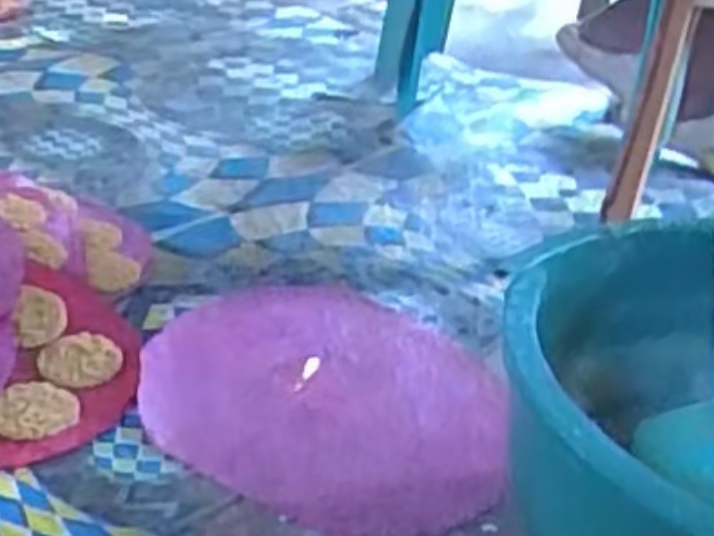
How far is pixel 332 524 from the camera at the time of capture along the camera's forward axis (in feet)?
2.81

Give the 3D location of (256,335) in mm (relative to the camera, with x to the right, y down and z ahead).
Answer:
(-98, 66, 1081)

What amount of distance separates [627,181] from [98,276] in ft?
1.92

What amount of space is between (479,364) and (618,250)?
0.743ft

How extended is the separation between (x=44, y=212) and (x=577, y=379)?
2.020ft

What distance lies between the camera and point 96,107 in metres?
1.62

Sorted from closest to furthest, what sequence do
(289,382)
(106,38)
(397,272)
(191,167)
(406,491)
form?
(406,491) → (289,382) → (397,272) → (191,167) → (106,38)

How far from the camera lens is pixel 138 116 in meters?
1.58

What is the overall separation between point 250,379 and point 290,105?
736mm

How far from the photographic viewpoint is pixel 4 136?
1.47 metres

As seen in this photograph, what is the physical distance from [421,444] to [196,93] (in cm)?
87.5

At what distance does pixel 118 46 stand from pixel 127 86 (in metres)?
0.21

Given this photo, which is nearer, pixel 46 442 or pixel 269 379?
pixel 46 442

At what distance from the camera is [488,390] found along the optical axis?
1.04m

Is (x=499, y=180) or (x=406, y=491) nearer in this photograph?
(x=406, y=491)

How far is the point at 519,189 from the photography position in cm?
148.0

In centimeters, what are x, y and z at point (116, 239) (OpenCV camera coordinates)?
(-26.5, -3.1, 121.2)

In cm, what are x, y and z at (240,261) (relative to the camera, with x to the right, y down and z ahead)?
(-12.9, -0.7, 122.4)

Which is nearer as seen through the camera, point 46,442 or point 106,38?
point 46,442

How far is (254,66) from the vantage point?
1.83 m

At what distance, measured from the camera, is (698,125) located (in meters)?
1.53

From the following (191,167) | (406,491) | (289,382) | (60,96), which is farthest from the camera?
(60,96)

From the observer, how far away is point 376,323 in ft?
3.71
